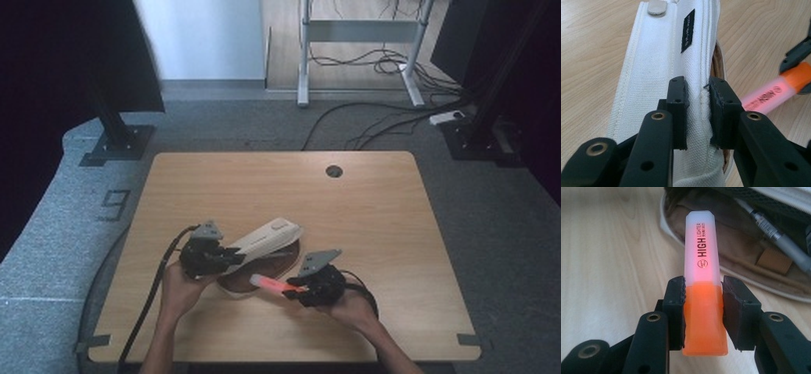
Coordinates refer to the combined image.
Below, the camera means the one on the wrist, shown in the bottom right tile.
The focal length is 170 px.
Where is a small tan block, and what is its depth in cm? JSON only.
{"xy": [773, 260], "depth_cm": 15.4}
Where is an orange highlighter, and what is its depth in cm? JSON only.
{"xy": [702, 276], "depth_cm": 9.1}
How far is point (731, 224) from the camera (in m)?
0.188
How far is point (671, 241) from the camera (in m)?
0.191
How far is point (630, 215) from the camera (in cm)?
21.8
